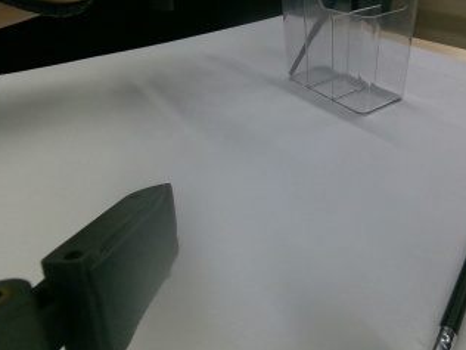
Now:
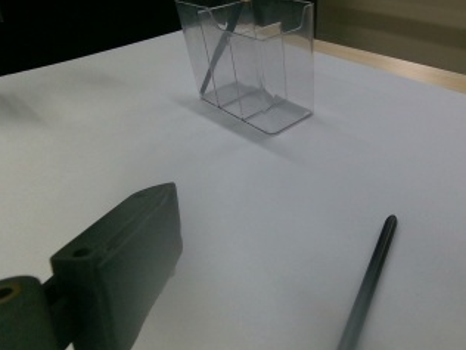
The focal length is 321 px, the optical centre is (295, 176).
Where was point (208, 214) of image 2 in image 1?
[303, 179]
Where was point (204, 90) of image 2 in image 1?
[293, 71]
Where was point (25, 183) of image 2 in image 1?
[139, 139]
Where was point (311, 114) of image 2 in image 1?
[400, 99]
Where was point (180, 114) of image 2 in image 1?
[270, 91]
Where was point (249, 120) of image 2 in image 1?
[339, 100]
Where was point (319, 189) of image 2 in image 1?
[412, 167]
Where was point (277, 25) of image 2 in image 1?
[377, 8]
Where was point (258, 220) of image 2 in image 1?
[353, 188]
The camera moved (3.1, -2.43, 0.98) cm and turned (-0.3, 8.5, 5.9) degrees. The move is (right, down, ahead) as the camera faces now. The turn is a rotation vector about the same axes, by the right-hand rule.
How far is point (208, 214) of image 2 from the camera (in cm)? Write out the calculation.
Match in image 1: (303, 179)
Lens distortion: small
Without the rotation = (303, 179) rotated by (0.3, -8.5, -5.9) degrees = (255, 179)
Disparity in x = 255 - 208 = 47 px
Pixels from centre = 255 - 295 = -40 px
Depth = (focal length * move right - pixels from centre * move ahead) / disparity = (321 * 3.1 - (-40) * 0.98) / 47 = (995.1 - (-39.2)) / 47 = 1034.3 / 47 = 22.0 cm
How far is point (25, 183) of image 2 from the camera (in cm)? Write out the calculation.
Match in image 1: (139, 139)
Lens distortion: small
Without the rotation = (139, 139) rotated by (0.3, -8.5, -5.9) degrees = (72, 154)
Disparity in x = 72 - 25 = 47 px
Pixels from centre = 72 - 295 = -223 px
Depth = (focal length * move right - pixels from centre * move ahead) / disparity = (321 * 3.1 - (-223) * 0.98) / 47 = (995.1 - (-218.54)) / 47 = 1213.64 / 47 = 25.8 cm
